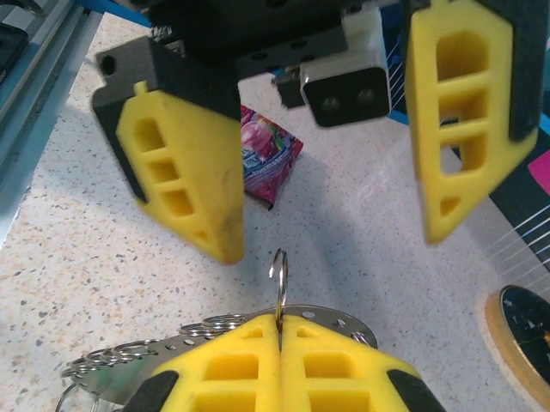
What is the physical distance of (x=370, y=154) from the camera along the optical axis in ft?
1.759

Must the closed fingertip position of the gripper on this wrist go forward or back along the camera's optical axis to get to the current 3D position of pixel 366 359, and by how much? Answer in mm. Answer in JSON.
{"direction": "back", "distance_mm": 26}

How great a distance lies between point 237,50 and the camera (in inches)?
4.87

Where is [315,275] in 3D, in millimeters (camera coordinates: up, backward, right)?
(-61, -311, 36)

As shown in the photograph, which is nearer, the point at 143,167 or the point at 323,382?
the point at 323,382

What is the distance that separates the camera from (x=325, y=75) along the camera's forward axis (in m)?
0.162

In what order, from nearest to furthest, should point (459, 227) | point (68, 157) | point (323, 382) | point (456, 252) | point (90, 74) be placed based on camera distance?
point (323, 382), point (68, 157), point (90, 74), point (456, 252), point (459, 227)

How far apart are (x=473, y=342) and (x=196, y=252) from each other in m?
0.298

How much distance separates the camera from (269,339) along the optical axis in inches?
3.00

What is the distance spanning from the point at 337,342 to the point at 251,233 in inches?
9.38

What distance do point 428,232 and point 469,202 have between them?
0.043ft

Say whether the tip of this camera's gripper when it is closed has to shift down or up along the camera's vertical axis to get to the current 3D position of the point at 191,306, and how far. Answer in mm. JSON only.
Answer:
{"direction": "down", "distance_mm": 34}

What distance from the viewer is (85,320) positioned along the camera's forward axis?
0.201 metres

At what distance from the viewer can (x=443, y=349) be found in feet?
1.044

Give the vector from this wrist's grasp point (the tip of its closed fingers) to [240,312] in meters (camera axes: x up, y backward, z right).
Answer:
(-0.043, -0.158, -0.028)

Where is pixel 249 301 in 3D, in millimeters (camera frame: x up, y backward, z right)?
(-72, -261, -21)

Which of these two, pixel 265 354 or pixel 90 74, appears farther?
pixel 90 74

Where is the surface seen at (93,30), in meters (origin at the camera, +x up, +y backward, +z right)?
(0.237, -0.440, -0.242)

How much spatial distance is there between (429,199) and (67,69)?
40.2cm

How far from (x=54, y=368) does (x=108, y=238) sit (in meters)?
0.091

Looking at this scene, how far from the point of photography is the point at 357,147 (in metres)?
0.535

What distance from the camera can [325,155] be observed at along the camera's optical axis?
469 millimetres

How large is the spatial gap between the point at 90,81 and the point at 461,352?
1.540 feet

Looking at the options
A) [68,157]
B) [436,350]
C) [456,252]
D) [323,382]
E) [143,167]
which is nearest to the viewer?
[323,382]

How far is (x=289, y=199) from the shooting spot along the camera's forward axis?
367 mm

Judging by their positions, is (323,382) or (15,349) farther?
(15,349)

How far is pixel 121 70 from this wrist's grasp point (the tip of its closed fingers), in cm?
8.8
